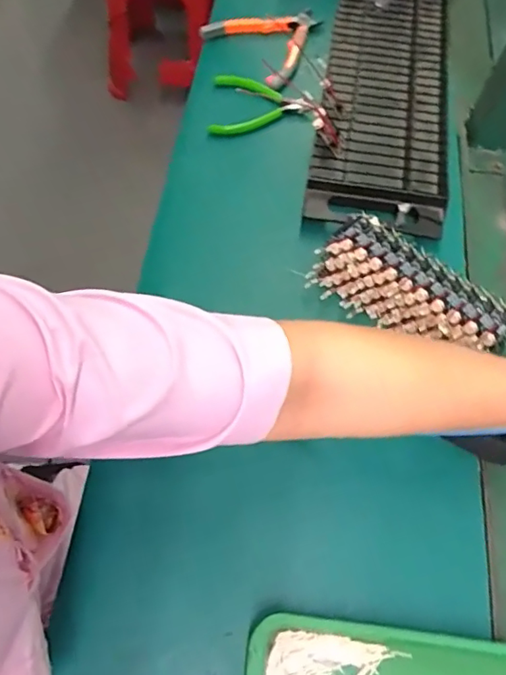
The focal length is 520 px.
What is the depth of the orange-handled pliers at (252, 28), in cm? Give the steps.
Edges: (202, 26), (317, 25)
Physical size parallel to the image plane ~ 14.1 cm
Apparent size = sqrt((317 - 202)**2 + (26 - 25)**2) = 115 px
Distance from the camera = focal length * physical size / apparent size = 520 * 14.1 / 115 = 63.8 cm
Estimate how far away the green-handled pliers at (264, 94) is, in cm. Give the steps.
Edges: (207, 130), (309, 108)
Physical size parallel to the image plane ~ 11.9 cm
Apparent size = sqrt((309 - 207)**2 + (130 - 108)**2) = 104 px
Distance from the camera = focal length * physical size / apparent size = 520 * 11.9 / 104 = 59.5 cm
